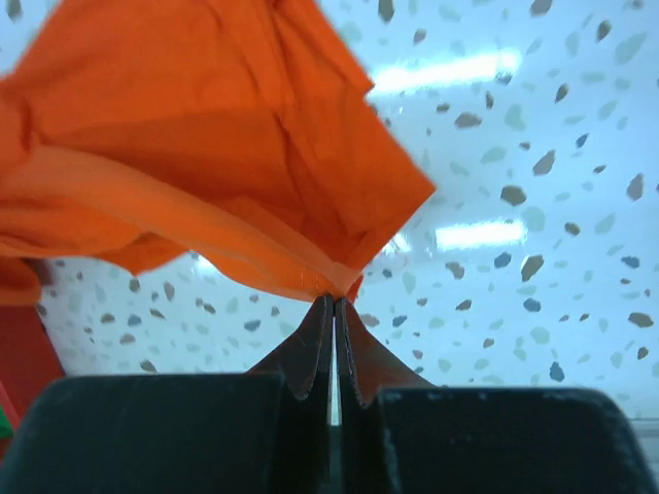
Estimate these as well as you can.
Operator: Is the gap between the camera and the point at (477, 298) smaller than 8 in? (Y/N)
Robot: N
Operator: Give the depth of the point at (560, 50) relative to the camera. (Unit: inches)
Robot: approximately 12.0 in
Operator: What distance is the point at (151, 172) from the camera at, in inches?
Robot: approximately 14.6 in
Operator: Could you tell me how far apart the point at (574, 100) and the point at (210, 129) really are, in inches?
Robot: approximately 11.8 in
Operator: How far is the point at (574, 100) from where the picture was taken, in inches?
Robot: approximately 12.3 in
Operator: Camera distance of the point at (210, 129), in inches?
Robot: approximately 13.9 in
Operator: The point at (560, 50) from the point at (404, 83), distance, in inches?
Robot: approximately 4.7 in
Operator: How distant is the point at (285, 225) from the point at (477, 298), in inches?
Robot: approximately 7.3 in
